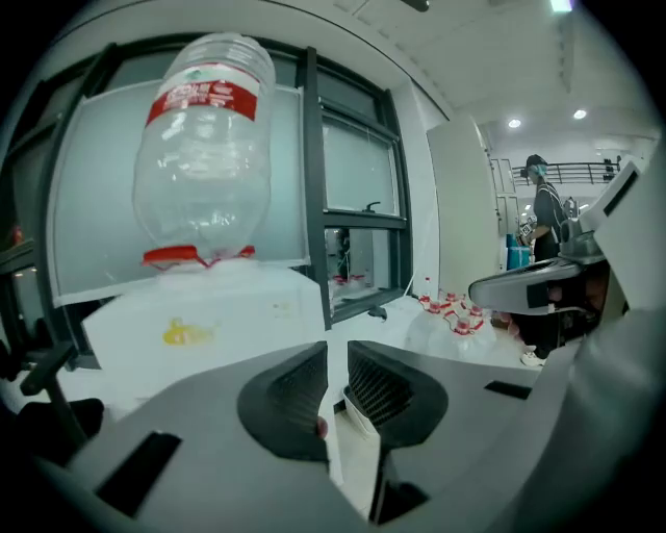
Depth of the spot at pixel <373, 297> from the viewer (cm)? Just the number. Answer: 127
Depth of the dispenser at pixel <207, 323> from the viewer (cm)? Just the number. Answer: 12
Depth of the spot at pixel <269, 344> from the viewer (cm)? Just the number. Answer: 16
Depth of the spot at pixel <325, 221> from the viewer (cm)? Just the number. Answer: 87
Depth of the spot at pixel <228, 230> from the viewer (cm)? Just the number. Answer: 20
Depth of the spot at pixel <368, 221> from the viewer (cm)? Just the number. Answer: 105
